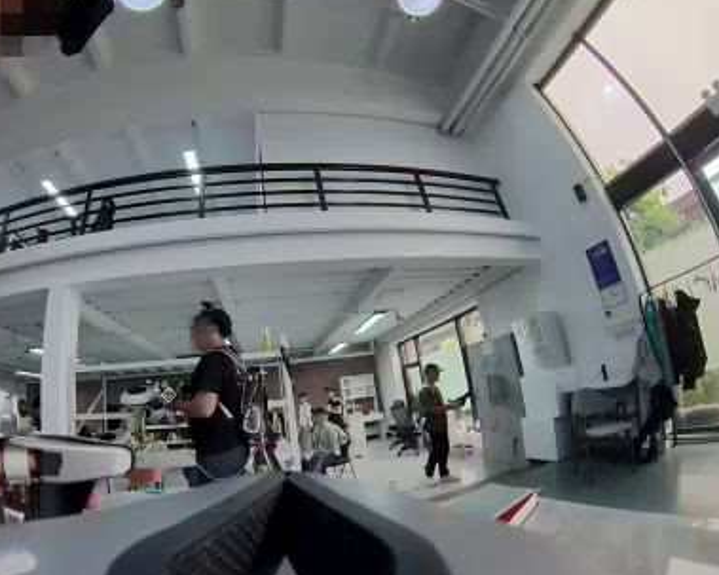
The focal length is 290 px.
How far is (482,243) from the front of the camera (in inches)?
129.30

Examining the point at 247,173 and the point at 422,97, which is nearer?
the point at 247,173

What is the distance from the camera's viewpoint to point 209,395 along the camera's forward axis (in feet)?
4.268

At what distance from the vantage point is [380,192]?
334.7 centimetres

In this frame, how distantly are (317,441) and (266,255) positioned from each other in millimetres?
2955

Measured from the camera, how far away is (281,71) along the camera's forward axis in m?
3.670

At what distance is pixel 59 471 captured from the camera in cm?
11.2

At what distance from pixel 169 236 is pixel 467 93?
432.9 centimetres

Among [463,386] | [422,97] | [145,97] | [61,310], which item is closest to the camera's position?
[61,310]

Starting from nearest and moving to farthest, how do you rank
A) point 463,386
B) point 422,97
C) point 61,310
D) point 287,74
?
point 61,310
point 287,74
point 422,97
point 463,386

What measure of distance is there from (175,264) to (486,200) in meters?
3.907

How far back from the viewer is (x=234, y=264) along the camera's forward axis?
2.285 m

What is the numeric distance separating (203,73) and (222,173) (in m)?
1.915

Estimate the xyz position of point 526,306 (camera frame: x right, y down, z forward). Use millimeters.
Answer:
(2282, 204, 3788)

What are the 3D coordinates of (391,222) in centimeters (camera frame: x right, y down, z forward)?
(32.5, -63.6, 287.5)

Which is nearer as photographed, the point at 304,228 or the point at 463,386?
the point at 304,228

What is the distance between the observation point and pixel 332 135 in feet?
12.220

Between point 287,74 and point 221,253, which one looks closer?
point 221,253

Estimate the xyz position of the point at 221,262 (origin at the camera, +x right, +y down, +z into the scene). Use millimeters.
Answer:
(-1174, -241, 2250)

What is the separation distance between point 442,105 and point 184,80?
392.4 cm

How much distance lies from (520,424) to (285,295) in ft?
11.464

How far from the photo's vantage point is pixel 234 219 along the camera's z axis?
2367 mm

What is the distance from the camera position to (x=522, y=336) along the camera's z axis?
134.86 inches
